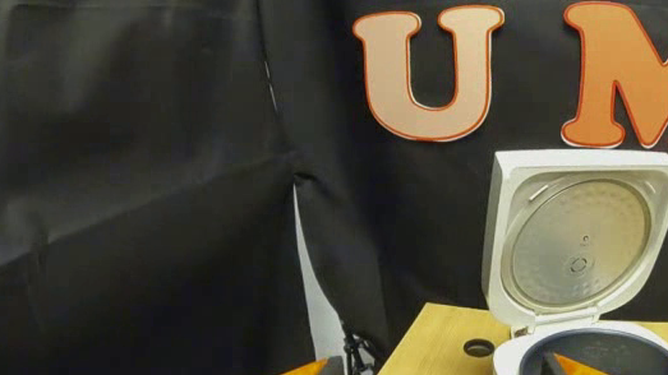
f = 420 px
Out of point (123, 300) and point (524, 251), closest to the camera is point (524, 251).
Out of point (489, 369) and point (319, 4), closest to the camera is point (489, 369).
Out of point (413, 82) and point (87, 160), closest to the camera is point (87, 160).
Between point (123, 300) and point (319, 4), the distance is 81.0 centimetres.
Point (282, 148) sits 97.8 centimetres from the camera.
